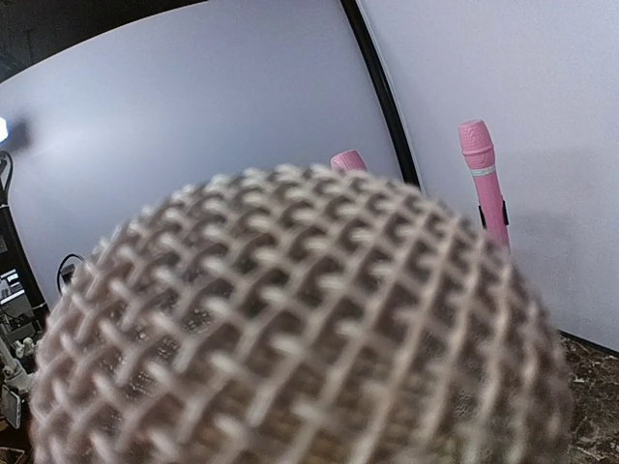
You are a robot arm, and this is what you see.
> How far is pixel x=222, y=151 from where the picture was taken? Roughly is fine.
Roughly 73 cm
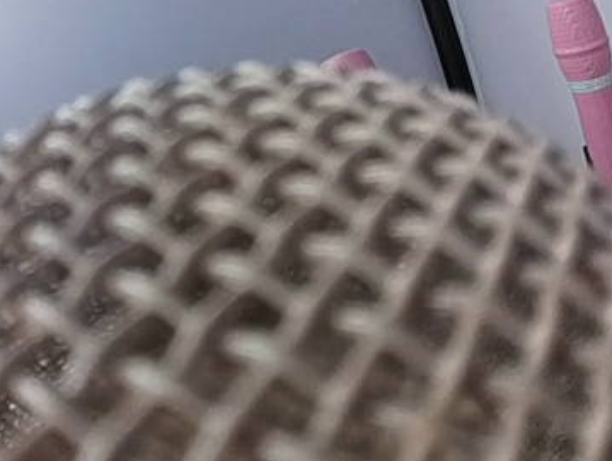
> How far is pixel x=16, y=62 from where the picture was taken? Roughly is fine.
Roughly 65 cm
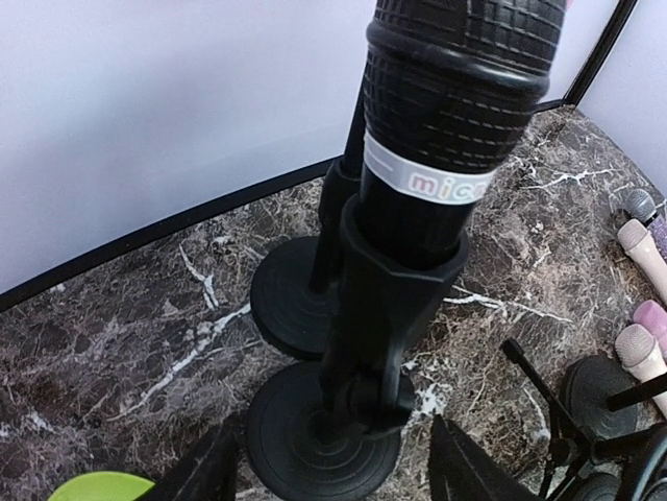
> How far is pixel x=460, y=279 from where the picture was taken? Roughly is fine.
Roughly 33 cm
